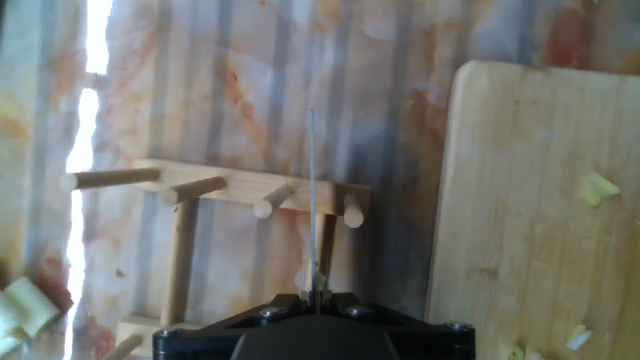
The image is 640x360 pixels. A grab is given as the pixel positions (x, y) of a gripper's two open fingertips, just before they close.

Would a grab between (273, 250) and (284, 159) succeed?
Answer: No

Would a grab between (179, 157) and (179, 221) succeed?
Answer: Yes

